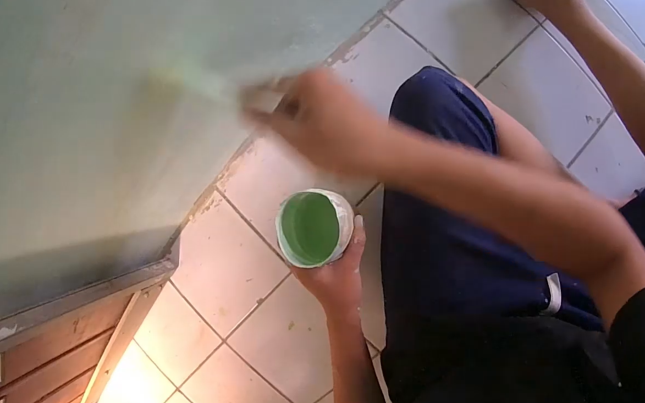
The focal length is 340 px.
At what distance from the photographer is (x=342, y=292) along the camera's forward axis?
428mm

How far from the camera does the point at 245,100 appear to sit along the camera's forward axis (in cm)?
27.5

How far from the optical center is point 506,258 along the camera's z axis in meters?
0.376

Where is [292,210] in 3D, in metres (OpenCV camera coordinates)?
(-0.039, 0.011, 0.442)

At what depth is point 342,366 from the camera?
433 mm

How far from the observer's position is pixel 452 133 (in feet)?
1.240

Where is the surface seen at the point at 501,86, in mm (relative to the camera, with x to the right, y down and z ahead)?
(304, -206, 504)

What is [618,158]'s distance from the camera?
44.7cm

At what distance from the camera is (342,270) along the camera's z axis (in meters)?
0.426

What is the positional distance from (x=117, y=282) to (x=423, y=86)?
21.78 inches

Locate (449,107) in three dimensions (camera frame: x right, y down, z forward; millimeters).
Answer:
(151, -117, 380)

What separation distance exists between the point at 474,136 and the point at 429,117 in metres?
0.062

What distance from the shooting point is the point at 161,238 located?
1.925 ft

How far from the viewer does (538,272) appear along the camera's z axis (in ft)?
1.221

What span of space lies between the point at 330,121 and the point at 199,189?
416 millimetres

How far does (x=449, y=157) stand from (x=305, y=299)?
16.87 inches
